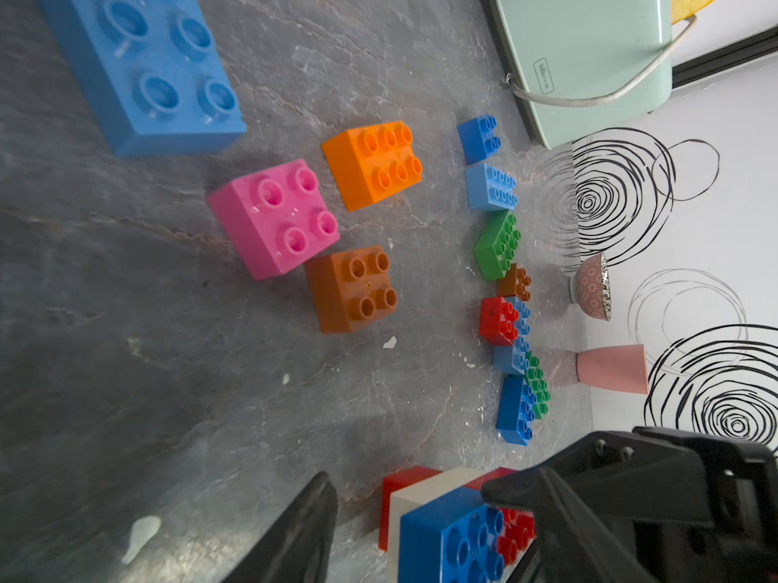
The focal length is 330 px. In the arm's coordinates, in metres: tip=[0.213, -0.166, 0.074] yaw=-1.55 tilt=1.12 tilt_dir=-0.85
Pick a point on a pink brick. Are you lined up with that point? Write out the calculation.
Pink brick: pixel (275, 216)
Going straight down, the gripper lands at: (292, 443)
Offset right in the image: about -0.023 m
Offset up in the image: about 0.078 m
Image right, in the arm's axes = (cos(yaw), sin(yaw)) = (cos(-1.55), sin(-1.55)) = (0.021, -1.000)
Image up, in the arm's axes = (-sin(yaw), cos(yaw)) = (1.000, 0.021)
Move = offset right * image right + offset up * image up = -0.023 * (0.021, -1.000) + 0.078 * (1.000, 0.021) = (0.078, 0.025) m
New position = tip + move = (0.213, -0.166) + (0.078, 0.025) = (0.291, -0.141) m
Distance to move = sqrt(0.078^2 + 0.025^2) = 0.082 m
Lined up (within 0.02 m)? 0.082 >= 0.02, so no
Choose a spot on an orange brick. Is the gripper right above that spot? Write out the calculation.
Orange brick: pixel (375, 165)
Going straight down, the gripper lands at: (292, 443)
Offset right in the image: about 0.025 m
Offset up in the image: about 0.117 m
Image right, in the arm's axes = (cos(yaw), sin(yaw)) = (cos(-1.55), sin(-1.55)) = (0.021, -1.000)
Image up, in the arm's axes = (-sin(yaw), cos(yaw)) = (1.000, 0.021)
Move = offset right * image right + offset up * image up = 0.025 * (0.021, -1.000) + 0.117 * (1.000, 0.021) = (0.118, -0.023) m
New position = tip + move = (0.213, -0.166) + (0.118, -0.023) = (0.331, -0.189) m
Distance to move = sqrt(0.118^2 + (-0.023)^2) = 0.120 m
Lined up (within 0.02 m)? 0.120 >= 0.02, so no
